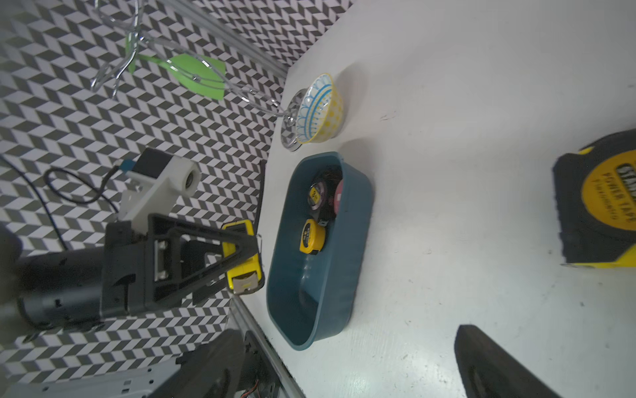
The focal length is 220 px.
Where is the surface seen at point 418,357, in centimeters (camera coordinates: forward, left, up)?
(21.3, -8.5, -13.5)

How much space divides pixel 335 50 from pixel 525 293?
19.88 inches

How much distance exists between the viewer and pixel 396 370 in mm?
227

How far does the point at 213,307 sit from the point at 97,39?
66.0 cm

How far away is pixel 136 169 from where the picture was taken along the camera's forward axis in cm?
21.4

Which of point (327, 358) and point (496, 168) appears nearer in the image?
point (496, 168)

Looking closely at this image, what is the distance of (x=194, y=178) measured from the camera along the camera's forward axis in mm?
250

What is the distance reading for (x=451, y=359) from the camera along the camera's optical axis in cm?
19.2

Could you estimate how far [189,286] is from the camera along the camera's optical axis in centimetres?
15.2

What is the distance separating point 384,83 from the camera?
32.9 cm

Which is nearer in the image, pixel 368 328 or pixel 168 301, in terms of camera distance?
pixel 168 301

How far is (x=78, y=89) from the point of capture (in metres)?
0.47

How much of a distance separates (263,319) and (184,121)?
0.51 metres

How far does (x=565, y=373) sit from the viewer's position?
5.54 inches

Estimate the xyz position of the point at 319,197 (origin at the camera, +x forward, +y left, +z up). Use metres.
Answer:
(0.340, 0.015, 0.012)

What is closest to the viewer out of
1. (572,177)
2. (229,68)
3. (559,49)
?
(572,177)

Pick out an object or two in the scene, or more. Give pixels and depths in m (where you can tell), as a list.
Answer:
- black tape measure (315,196): 0.347 m
- bench (448,173): 0.226 m
- patterned bowl (320,110)
- held tape measure (237,229)
- storage box (358,241): 0.280 m
- loose tape measure (602,206)

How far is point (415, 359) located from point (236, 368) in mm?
186
